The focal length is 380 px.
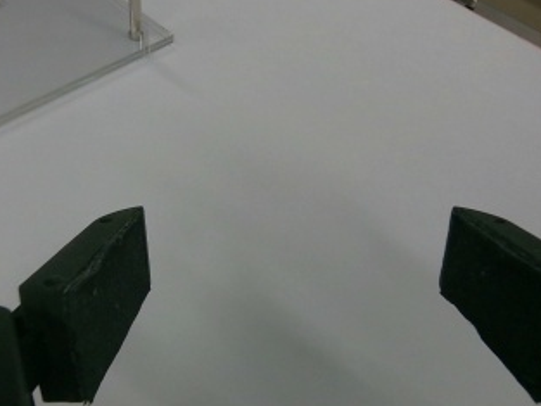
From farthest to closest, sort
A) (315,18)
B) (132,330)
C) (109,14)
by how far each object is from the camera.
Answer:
1. (315,18)
2. (109,14)
3. (132,330)

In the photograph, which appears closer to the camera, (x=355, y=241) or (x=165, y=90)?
(x=355, y=241)

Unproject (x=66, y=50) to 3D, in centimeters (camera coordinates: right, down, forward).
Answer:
(-10.5, -7.8, 18.9)

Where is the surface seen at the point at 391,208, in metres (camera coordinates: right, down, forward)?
(0.060, 0.003, 0.186)

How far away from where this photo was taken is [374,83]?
243 mm

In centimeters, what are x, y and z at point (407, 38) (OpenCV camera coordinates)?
(10.5, -12.6, 28.9)

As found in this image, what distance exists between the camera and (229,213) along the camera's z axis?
0.160 m

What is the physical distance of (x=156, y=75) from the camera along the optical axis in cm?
19.6

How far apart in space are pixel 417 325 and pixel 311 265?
0.049 m

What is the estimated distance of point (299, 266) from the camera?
15.4 centimetres

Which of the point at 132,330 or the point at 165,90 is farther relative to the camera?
the point at 165,90

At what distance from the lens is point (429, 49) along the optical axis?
0.289 m

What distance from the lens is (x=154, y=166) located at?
0.536ft

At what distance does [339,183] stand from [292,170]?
0.024 metres

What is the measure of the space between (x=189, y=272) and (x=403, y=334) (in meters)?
0.088

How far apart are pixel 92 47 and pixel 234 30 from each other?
0.086 meters

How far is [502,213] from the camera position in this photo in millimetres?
206

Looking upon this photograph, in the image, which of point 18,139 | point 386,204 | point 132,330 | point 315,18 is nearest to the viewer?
point 132,330

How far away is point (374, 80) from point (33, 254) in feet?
0.702

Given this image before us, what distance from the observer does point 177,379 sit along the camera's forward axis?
0.394 ft

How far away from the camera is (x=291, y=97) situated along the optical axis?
0.214 metres

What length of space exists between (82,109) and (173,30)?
0.275 feet

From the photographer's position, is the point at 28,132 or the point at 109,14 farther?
the point at 109,14
